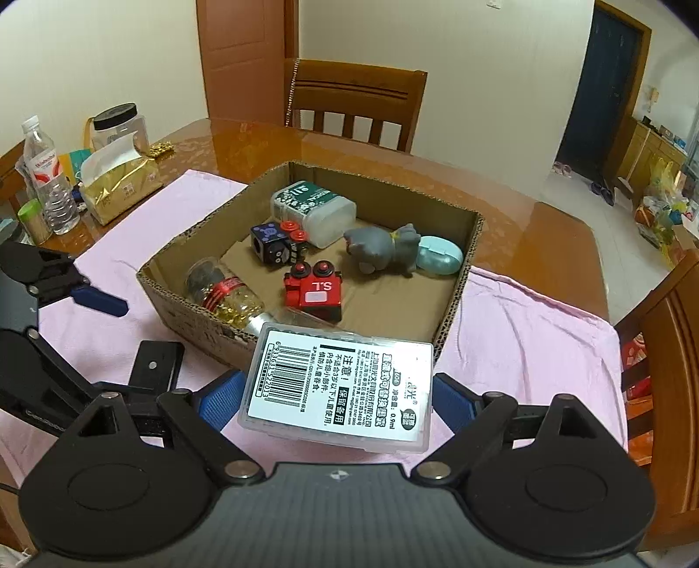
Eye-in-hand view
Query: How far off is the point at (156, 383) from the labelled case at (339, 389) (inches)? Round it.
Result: about 8 in
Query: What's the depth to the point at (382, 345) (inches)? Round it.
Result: about 5 in
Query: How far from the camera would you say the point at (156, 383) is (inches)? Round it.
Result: about 10 in
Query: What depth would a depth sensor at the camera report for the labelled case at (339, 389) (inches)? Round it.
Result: about 5 in
